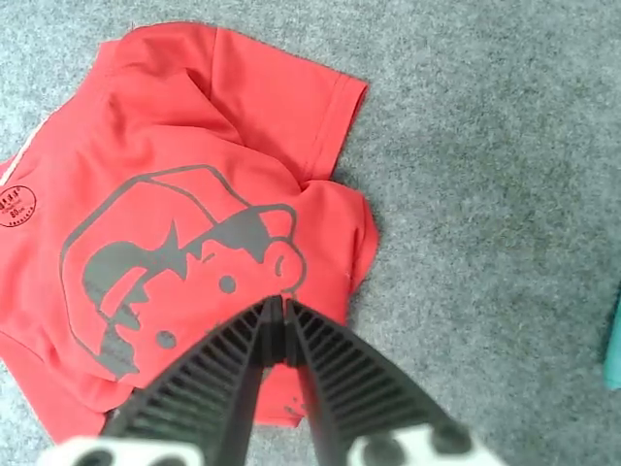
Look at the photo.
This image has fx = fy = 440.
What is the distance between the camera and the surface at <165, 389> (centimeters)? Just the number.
9.1
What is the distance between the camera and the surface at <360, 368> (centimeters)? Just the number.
9.7
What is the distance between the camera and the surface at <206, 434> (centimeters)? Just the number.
8.0
